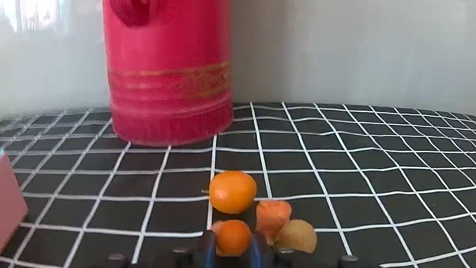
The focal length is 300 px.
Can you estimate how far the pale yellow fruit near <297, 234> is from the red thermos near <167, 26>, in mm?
Just about 207 millimeters.
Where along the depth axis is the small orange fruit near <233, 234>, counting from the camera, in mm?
The camera is 143 millimeters from the small orange fruit near <233, 234>.
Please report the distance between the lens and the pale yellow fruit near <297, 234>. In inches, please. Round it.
Roughly 6 inches from the viewpoint.
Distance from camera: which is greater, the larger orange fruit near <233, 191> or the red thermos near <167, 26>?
The red thermos, it's more distant.
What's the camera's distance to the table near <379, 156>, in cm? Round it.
Estimated at 28 centimeters.
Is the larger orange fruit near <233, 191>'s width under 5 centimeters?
Yep.
